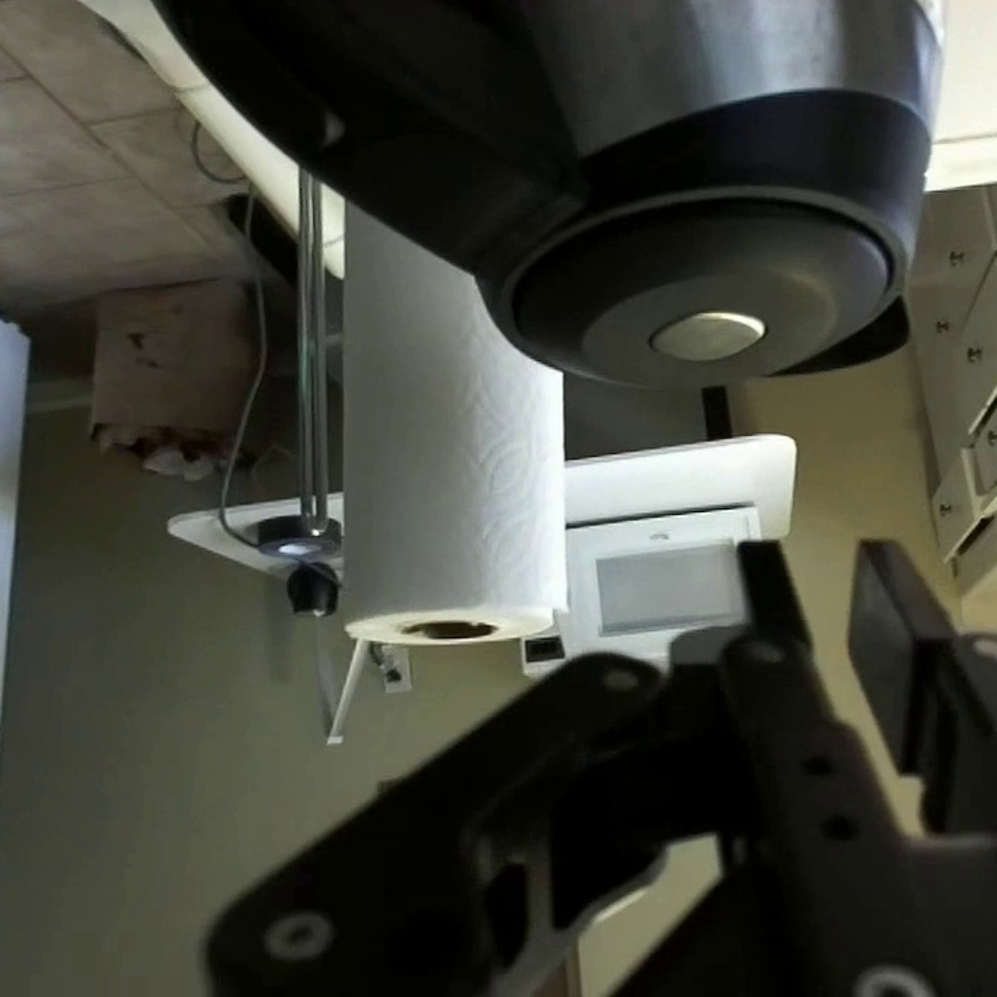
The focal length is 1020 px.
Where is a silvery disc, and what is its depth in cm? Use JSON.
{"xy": [708, 334], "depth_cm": 25.0}
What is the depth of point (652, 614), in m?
2.206
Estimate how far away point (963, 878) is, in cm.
9.1
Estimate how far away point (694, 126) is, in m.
0.207
